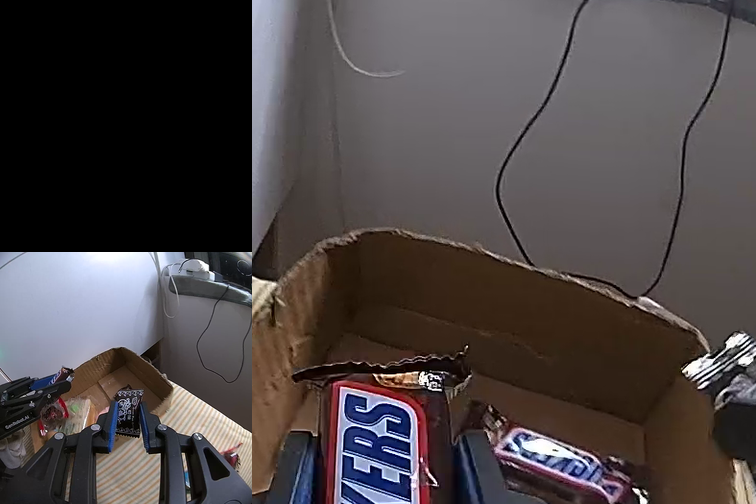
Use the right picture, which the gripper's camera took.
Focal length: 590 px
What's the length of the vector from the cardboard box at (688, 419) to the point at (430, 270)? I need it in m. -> Approximately 0.125 m
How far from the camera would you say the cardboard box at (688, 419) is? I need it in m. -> Approximately 0.229 m
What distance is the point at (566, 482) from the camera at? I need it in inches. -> Approximately 8.2 in
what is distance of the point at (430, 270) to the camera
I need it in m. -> Approximately 0.251 m
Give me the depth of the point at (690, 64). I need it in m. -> Approximately 0.525 m
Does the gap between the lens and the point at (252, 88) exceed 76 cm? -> No
